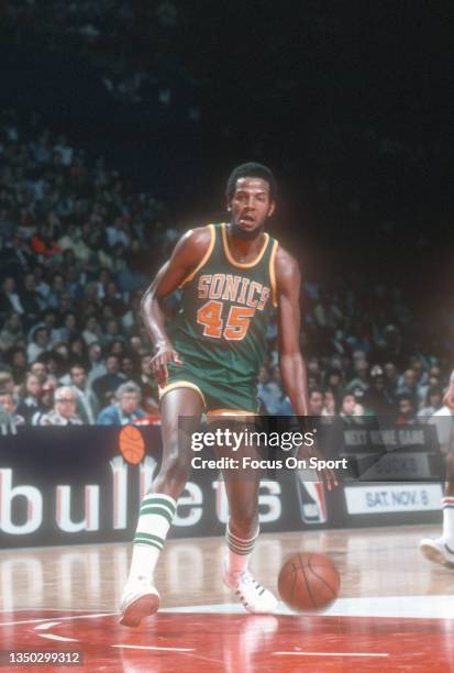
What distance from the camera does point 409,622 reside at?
5.65 m

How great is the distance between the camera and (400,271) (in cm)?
2219

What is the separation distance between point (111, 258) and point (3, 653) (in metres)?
13.4

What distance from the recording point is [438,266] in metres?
21.8

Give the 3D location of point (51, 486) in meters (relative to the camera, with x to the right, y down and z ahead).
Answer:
(-1.86, 1.59, 11.85)

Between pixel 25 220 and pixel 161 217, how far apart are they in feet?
13.6

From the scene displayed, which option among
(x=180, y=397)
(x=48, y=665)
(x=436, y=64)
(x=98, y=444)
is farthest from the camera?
(x=436, y=64)

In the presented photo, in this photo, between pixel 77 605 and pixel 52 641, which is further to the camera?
pixel 77 605

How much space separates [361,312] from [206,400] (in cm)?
1526

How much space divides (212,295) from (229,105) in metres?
17.0

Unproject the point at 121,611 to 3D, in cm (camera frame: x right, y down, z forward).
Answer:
(-48, 125, 508)

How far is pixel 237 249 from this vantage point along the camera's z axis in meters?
6.07

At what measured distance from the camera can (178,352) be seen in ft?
19.9

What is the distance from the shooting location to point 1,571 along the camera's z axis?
9180mm

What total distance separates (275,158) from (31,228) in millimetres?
6714

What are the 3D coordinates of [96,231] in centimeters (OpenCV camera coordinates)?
(-207, -166, 1773)

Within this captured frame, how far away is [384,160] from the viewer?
21531mm

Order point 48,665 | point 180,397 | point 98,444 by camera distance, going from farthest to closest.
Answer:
point 98,444 > point 180,397 > point 48,665

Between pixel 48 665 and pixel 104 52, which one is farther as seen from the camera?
pixel 104 52

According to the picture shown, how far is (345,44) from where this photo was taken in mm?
20672

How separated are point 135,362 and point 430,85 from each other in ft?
30.3

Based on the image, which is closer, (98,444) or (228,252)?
(228,252)

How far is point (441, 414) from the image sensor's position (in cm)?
1350
